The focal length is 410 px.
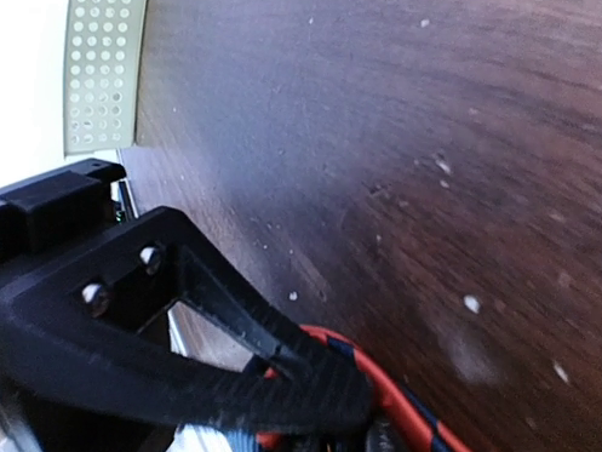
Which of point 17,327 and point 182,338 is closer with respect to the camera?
point 17,327

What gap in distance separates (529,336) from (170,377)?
0.217 feet

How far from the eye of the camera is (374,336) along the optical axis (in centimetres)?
10.1

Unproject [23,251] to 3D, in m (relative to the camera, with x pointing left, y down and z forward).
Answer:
(0.070, 0.007, 0.088)

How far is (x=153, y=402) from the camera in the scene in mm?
72

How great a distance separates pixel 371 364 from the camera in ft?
0.325

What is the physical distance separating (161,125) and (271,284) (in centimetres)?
20.5

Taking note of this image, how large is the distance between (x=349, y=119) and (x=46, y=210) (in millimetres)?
82

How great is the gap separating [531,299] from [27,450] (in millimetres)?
132

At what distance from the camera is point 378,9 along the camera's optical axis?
8.6 cm

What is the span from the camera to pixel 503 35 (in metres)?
0.060

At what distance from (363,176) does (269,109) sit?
0.055 metres

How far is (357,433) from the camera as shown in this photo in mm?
82

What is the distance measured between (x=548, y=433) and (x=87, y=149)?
1.502 feet

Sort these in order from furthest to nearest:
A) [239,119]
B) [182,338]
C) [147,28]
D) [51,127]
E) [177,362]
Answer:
1. [51,127]
2. [147,28]
3. [182,338]
4. [239,119]
5. [177,362]

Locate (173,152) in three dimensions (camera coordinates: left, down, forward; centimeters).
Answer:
(8.7, -5.0, 26.9)

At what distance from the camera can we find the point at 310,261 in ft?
0.408

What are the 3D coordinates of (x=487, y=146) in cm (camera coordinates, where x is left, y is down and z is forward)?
(-3.3, -1.4, 6.7)

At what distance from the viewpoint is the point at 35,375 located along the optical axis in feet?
0.226

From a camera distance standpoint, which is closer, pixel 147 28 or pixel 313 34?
pixel 313 34

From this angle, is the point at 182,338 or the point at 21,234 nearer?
the point at 21,234

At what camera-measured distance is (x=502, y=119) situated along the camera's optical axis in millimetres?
63

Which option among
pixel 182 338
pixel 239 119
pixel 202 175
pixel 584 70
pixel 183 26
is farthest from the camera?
pixel 182 338
